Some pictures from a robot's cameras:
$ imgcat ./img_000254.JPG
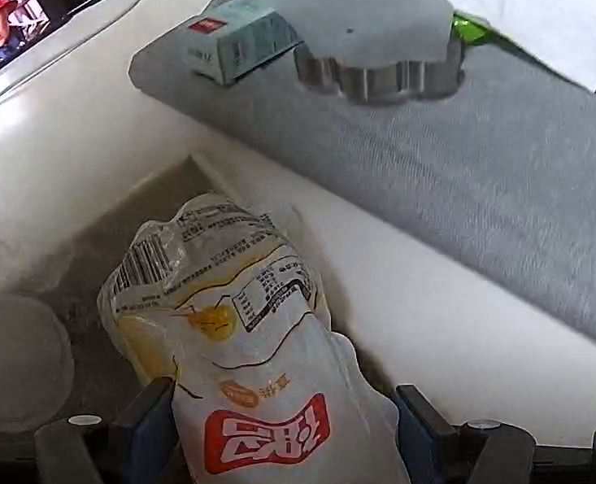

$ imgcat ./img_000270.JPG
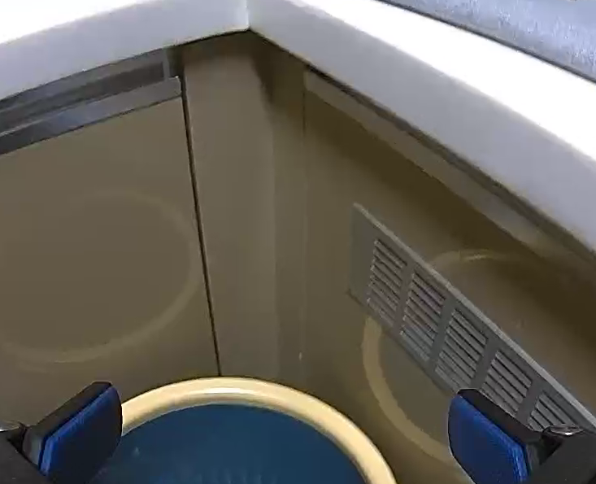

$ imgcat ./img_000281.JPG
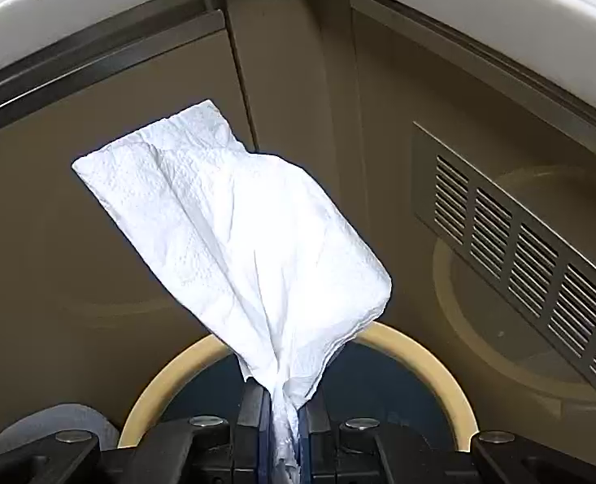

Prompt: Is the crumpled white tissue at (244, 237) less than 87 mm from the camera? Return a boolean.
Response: False

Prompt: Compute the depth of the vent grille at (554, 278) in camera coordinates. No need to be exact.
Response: About 318 mm.

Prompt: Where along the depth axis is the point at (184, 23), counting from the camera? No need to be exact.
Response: About 373 mm.

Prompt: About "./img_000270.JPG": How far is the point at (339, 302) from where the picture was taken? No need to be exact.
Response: About 477 mm.

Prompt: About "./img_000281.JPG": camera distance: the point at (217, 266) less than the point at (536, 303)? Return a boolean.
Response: True

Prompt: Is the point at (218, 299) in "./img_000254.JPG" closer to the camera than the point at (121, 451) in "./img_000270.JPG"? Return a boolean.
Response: True

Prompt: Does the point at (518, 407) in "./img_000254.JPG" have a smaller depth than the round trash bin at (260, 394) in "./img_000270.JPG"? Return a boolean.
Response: True

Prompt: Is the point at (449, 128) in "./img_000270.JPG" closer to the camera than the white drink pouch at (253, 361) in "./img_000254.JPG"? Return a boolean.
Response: False

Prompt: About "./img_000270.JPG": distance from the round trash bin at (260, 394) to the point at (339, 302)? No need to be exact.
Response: About 117 mm.

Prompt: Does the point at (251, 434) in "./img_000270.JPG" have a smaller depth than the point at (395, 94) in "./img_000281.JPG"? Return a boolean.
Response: False

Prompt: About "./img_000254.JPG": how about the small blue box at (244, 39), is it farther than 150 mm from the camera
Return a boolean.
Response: True

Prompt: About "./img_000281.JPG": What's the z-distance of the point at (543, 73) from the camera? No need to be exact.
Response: About 228 mm.

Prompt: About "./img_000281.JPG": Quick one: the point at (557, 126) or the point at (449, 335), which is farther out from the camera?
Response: The point at (449, 335).

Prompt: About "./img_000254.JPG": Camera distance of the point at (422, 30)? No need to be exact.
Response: About 268 mm.

